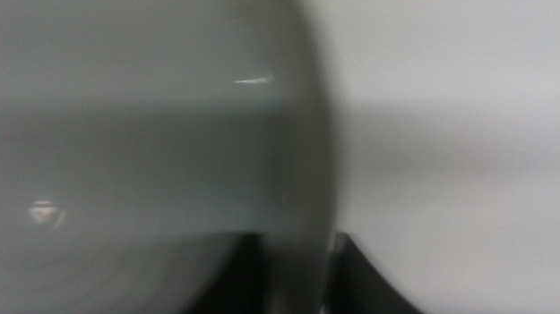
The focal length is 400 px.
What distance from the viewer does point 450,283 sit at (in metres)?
0.12

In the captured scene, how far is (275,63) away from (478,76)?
0.06 meters

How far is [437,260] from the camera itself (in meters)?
0.12

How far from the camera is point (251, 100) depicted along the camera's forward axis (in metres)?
0.12

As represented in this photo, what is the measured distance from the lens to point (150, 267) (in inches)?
4.95

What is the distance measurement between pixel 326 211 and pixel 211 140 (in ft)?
0.14

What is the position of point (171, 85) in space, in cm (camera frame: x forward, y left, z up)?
(12.2, 3.3, 2.2)

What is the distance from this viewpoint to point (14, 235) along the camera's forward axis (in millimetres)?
124

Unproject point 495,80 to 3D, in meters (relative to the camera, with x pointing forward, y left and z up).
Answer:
(0.120, -0.063, 0.022)

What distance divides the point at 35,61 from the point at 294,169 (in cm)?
8.3

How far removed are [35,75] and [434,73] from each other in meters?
0.12

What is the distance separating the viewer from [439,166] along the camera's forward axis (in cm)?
12.2

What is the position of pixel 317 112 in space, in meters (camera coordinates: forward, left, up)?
(0.122, -0.011, 0.013)

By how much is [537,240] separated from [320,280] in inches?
2.63

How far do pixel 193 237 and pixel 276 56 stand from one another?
2.39 inches

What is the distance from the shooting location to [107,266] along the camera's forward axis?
126 mm

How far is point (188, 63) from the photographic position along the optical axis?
0.398ft

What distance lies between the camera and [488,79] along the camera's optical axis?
120mm
